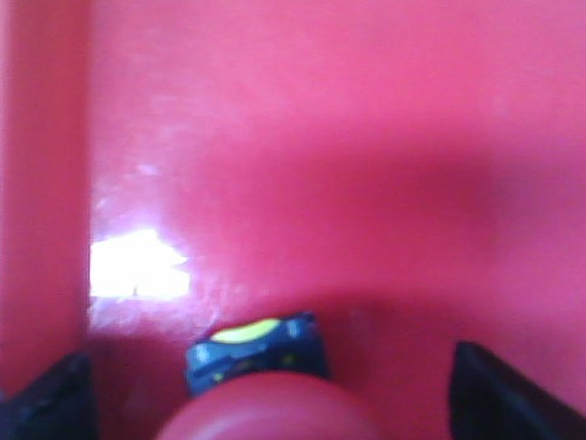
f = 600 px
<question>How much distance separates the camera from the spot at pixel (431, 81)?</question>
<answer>16.2 cm from the camera.</answer>
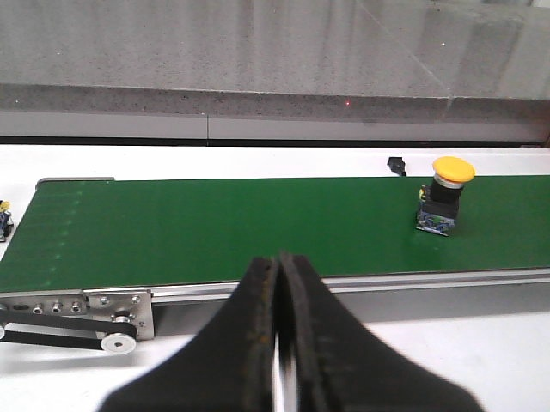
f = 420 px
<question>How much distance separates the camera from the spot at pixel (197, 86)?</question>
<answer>60.7 cm from the camera.</answer>
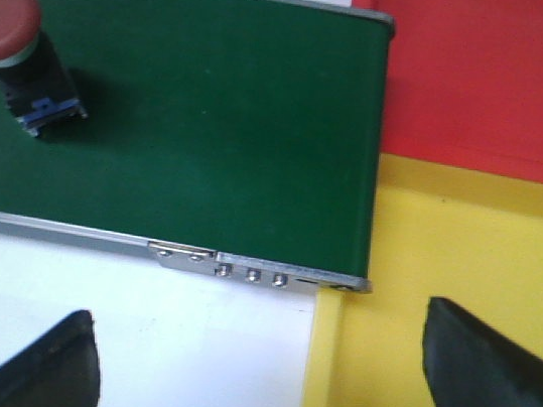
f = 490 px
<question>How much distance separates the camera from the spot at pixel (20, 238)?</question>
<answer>30.0 cm from the camera.</answer>
